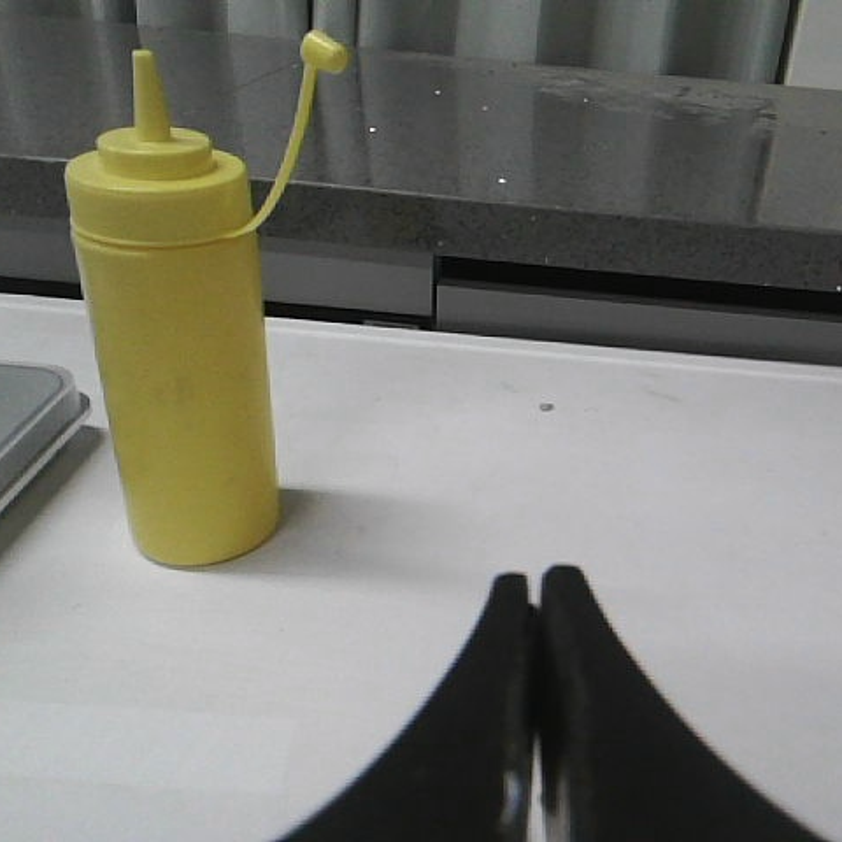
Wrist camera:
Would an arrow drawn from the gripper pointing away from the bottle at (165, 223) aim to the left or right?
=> Right
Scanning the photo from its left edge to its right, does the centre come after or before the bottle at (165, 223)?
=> After
